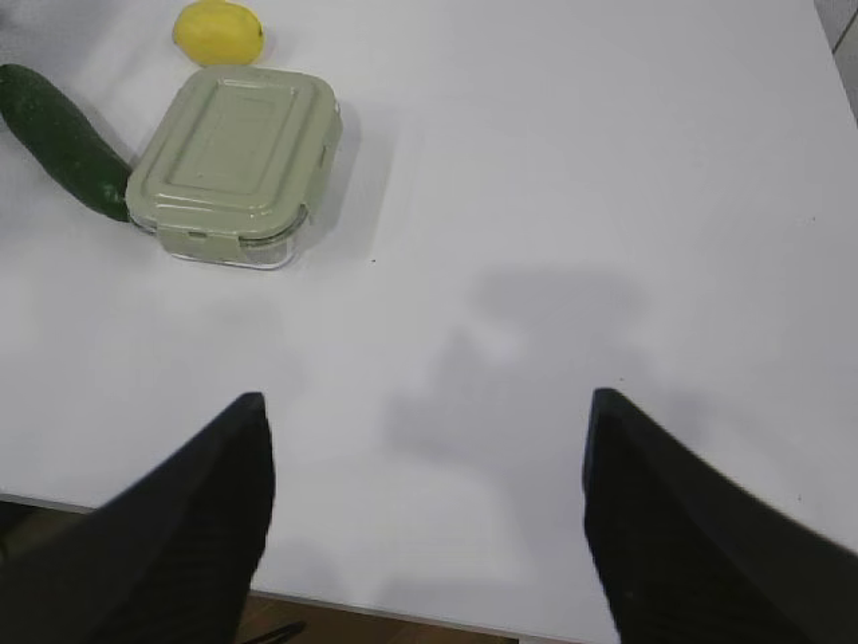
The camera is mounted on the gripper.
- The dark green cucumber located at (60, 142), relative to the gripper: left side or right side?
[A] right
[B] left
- [B]
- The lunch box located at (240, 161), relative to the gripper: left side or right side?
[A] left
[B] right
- [A]
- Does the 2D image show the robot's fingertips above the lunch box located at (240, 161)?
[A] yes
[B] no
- [B]
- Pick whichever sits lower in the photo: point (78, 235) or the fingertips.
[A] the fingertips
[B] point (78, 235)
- [A]
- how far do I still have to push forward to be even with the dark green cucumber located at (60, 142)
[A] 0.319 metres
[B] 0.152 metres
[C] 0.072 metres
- [A]
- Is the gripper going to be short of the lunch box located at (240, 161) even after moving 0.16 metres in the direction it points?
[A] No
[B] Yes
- [B]
